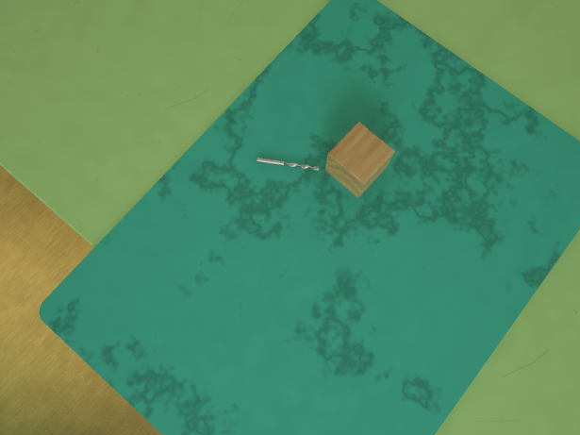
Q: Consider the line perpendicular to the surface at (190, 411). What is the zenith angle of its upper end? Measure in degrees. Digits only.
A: 0
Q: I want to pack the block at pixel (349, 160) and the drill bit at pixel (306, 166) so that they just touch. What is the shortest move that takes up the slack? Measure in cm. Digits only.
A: 0.6
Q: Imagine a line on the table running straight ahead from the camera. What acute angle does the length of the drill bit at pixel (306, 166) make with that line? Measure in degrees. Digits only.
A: 77
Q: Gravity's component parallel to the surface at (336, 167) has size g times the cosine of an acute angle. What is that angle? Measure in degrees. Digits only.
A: 1
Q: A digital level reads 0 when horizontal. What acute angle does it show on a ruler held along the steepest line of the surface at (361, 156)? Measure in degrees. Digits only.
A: 0
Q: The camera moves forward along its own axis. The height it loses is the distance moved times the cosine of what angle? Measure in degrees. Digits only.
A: 15
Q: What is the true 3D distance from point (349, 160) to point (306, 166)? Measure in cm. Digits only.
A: 5.1
